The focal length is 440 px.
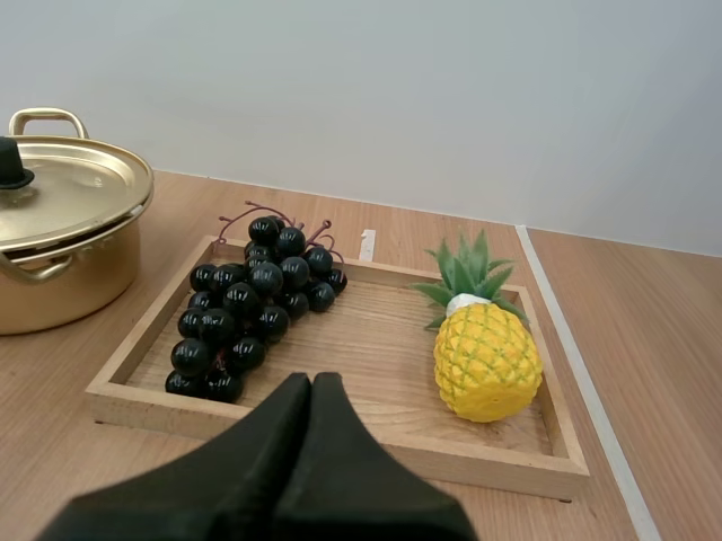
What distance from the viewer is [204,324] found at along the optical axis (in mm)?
236

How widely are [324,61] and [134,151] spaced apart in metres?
0.235

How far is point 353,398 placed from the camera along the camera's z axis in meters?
0.260

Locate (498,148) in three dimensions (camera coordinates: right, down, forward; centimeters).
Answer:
(13.4, -12.7, 44.0)

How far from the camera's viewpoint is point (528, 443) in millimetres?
251

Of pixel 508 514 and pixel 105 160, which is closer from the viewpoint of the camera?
pixel 508 514

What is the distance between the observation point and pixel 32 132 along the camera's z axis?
0.476m

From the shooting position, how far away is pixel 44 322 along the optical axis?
10.81 inches

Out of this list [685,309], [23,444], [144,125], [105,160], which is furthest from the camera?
[144,125]

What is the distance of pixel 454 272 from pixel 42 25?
1.460 ft

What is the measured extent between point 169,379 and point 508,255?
326 millimetres

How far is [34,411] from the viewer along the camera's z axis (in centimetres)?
23.7

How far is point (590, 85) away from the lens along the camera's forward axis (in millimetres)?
398

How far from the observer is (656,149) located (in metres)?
0.426

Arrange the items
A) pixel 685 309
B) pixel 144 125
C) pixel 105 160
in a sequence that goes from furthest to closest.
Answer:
pixel 144 125
pixel 685 309
pixel 105 160

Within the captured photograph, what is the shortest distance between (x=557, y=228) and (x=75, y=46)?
1.719 ft

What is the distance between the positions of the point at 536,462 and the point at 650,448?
0.100 m

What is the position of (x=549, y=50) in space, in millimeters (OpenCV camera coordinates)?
(163, -198, 384)

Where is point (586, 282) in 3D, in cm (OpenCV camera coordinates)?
(20.9, 0.8, 41.2)

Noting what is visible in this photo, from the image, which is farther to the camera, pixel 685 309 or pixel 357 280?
pixel 685 309

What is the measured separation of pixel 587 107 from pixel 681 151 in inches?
4.30

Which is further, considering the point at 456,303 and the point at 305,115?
the point at 305,115

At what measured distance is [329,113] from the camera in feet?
1.425
